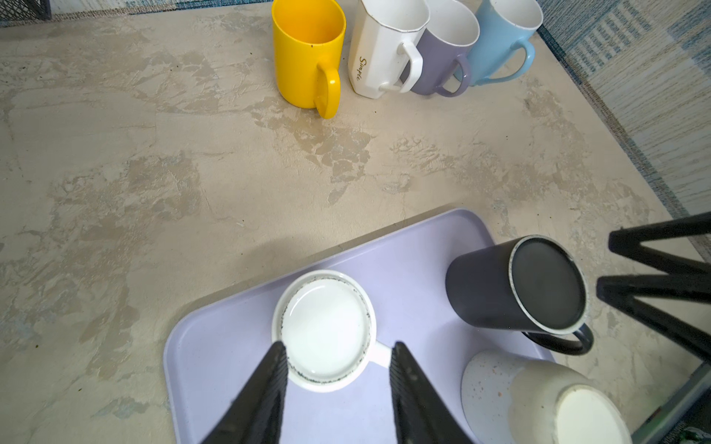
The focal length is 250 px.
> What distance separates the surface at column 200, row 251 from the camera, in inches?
10.6 in
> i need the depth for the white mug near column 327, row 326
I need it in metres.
0.190 m
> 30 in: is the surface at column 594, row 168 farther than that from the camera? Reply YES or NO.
NO
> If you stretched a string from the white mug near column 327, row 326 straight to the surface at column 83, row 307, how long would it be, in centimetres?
23.8 cm
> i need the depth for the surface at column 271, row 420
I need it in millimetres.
76 mm
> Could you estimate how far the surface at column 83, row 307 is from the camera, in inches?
9.3 in
